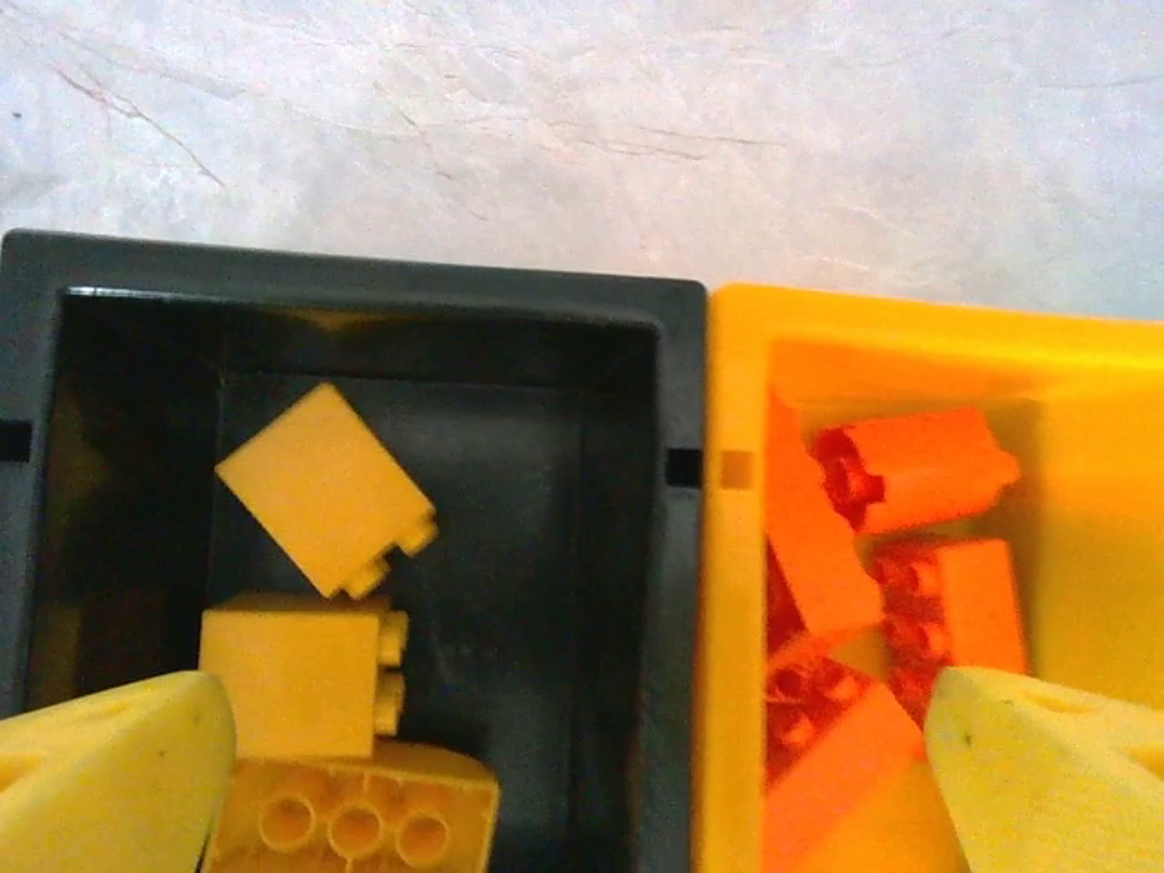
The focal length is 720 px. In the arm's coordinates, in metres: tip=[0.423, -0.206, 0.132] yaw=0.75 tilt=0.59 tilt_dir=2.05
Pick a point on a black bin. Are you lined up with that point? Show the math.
Black bin: pixel (535, 399)
Where the gripper would land: (505, 608)
Error right in the picture ≈ 0.008 m
Error up in the picture ≈ 0.058 m
Picture right, in the arm's axes = (cos(yaw), sin(yaw)) = (cos(0.75), sin(0.75)) = (0.732, 0.682)
Picture up, in the arm's axes = (-sin(yaw), cos(yaw)) = (-0.682, 0.732)
Move = error right × picture right + error up × picture up = 0.008 × (0.732, 0.682) + 0.058 × (-0.682, 0.732) = (-0.034, 0.048) m
Goal = tip + move = (0.423, -0.206) + (-0.034, 0.048) = (0.389, -0.158) m
Distance to move = √((-0.034)² + 0.048²) = 0.059 m
Lined up (within 0.02 m)? 0.059 ≥ 0.02, so no
